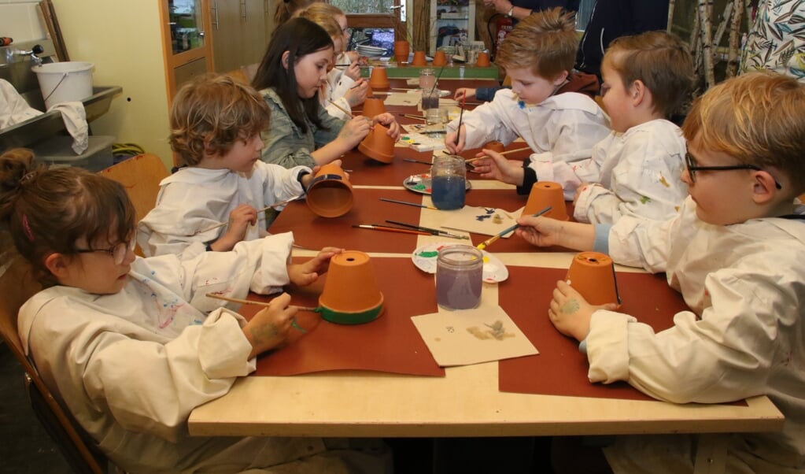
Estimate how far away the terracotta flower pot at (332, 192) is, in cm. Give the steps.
Edges: (331, 162), (331, 218)
Actual size ≈ 15.1 cm
Apparent size = 218 − 162 = 56 px
Focal length ≈ 610 px
Distance = focal length × actual size / apparent size = 610 × 15.1 / 56 = 164.5 cm
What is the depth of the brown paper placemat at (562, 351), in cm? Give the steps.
Edges: (501, 306), (686, 307)
Actual size ≈ 34.5 cm
Apparent size = √((686 − 501)² + (307 − 306)²) = 185 px
Distance = focal length × actual size / apparent size = 610 × 34.5 / 185 = 113.8 cm
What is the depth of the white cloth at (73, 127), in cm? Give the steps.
Edges: (55, 104), (85, 151)
Actual size ≈ 27.0 cm
Apparent size = √((85 − 55)² + (151 − 104)²) = 56 px
Distance = focal length × actual size / apparent size = 610 × 27.0 / 56 = 294.1 cm
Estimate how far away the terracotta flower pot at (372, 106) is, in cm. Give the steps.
Edges: (362, 109), (385, 109)
Actual size ≈ 10.0 cm
Apparent size = 385 − 362 = 23 px
Distance = focal length × actual size / apparent size = 610 × 10.0 / 23 = 265.2 cm
